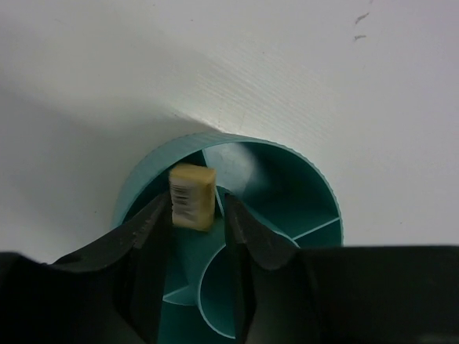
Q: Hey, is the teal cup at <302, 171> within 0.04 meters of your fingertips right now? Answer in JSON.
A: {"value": false}
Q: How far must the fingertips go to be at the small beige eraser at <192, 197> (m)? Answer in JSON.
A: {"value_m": 0.009}
